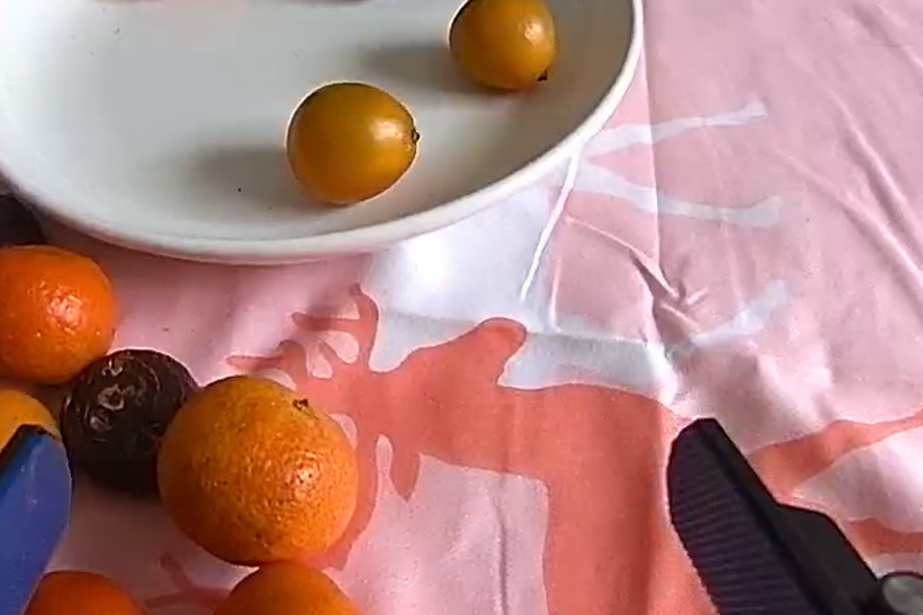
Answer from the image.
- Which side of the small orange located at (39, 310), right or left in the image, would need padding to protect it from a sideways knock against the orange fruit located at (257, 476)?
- Right
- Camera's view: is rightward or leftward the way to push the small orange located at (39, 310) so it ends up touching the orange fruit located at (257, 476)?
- Rightward
